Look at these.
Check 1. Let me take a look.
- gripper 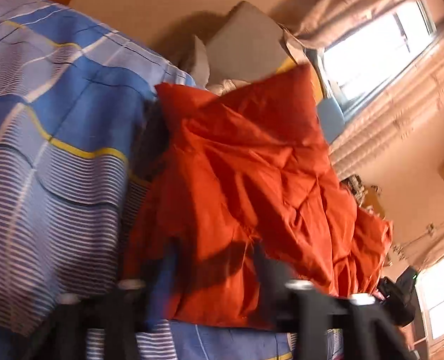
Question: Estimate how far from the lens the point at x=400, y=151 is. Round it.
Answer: 195 centimetres

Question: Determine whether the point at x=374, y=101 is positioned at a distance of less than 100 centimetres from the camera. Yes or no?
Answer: no

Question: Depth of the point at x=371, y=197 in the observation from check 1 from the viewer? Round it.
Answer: 228 centimetres

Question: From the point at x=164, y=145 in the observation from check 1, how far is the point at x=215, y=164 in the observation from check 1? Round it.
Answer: 10 centimetres

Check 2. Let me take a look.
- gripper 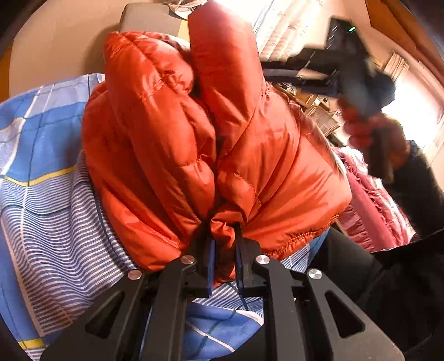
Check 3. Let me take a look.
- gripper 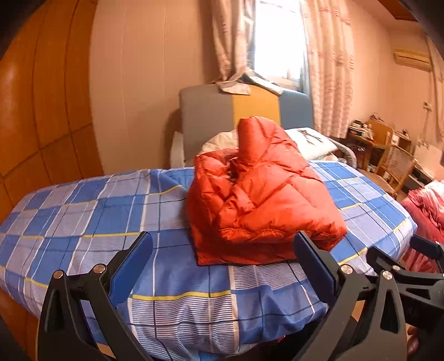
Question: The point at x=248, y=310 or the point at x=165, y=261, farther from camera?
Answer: the point at x=165, y=261

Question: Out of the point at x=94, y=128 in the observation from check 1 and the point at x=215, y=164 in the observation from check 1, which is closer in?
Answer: the point at x=215, y=164 in the observation from check 1

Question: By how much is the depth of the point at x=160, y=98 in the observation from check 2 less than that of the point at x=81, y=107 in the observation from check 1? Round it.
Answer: 9 centimetres

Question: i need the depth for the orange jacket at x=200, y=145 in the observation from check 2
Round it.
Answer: 10 centimetres

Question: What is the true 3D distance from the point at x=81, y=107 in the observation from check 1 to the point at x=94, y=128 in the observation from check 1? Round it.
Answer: 3 centimetres

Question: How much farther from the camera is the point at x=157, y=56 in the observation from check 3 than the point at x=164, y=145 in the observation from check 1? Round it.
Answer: 93 centimetres

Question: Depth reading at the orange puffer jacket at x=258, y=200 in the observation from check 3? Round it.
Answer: 26 centimetres

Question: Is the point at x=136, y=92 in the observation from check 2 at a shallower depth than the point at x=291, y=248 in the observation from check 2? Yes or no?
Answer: yes

